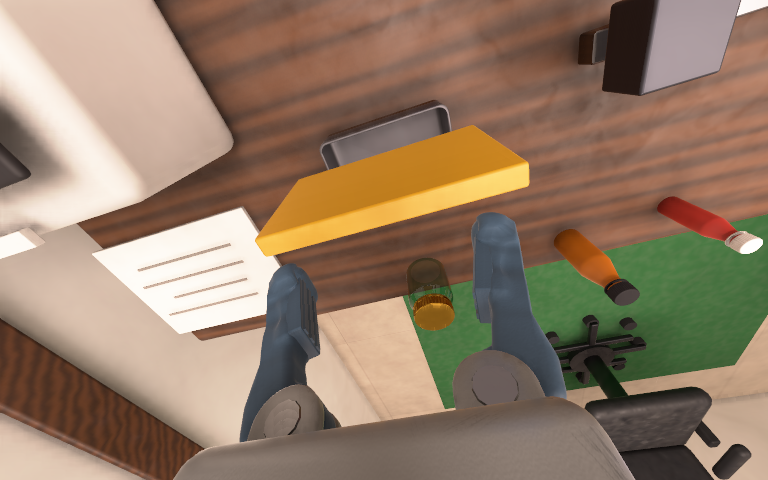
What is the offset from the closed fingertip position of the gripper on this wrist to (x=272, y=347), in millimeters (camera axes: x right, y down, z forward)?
(-38, 27, -34)

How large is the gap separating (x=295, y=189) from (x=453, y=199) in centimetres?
13.1

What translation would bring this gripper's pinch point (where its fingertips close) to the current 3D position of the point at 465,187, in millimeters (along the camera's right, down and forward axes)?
(40, -35, 18)

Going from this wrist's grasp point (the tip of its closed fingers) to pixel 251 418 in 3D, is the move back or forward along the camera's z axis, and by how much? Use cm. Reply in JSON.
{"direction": "back", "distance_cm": 5.2}

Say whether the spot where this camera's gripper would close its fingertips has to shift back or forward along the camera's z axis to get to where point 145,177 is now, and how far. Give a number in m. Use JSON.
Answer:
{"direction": "forward", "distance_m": 0.092}

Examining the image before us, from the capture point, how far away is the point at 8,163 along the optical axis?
0.158 metres

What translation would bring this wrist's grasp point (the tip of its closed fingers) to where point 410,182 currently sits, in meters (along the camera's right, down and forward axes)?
(0.013, -0.041, 0.035)

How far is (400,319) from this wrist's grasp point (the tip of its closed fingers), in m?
1.575

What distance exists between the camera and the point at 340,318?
1.619m

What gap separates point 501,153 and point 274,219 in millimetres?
142

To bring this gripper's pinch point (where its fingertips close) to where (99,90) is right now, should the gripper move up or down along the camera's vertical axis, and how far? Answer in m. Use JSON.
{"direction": "up", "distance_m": 0.116}

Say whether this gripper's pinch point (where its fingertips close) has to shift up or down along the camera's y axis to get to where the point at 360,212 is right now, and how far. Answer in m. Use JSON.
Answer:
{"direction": "up", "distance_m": 0.023}

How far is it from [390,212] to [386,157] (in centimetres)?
8.2

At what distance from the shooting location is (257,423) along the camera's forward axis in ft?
0.220

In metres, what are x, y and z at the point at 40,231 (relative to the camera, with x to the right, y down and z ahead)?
(-0.286, -0.007, 0.227)

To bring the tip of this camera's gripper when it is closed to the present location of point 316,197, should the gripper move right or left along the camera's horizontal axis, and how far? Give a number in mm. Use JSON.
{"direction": "left", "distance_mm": 48}

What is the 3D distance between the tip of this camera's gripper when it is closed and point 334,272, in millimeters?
366

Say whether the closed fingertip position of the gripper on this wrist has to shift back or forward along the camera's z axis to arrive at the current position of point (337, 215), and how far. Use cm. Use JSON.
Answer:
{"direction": "forward", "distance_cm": 2.8}

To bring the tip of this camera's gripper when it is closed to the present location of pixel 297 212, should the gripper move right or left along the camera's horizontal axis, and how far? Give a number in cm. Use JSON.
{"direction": "left", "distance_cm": 5.7}

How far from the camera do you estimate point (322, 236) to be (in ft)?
0.515
